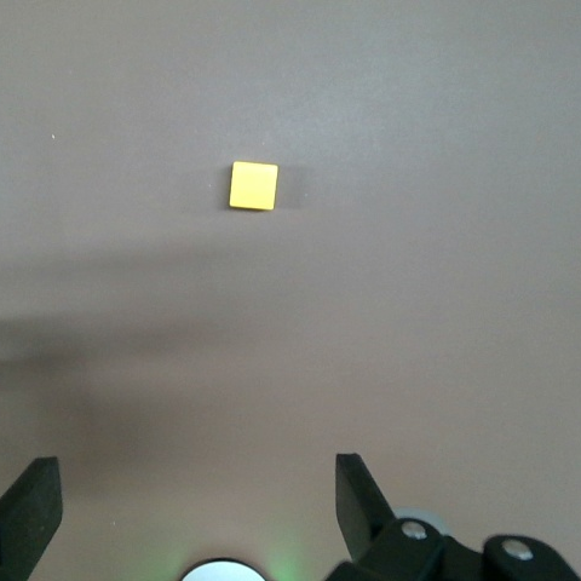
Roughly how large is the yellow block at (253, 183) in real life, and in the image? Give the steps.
Actual size: about 5.0 cm
Endpoints: (251, 209), (255, 164)
Size in the image = sqrt((255 - 251)^2 + (209 - 164)^2) = 45 px
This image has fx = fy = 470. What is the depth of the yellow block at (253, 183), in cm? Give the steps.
Distance = focal length * actual size / size in the image = 470 * 5.0 / 45 = 52.2 cm
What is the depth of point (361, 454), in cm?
65.9
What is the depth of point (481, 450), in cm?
65.3
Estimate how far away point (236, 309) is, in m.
0.61
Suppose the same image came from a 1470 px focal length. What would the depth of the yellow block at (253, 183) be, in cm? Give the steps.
Distance = focal length * actual size / size in the image = 1470 * 5.0 / 45 = 163.3 cm
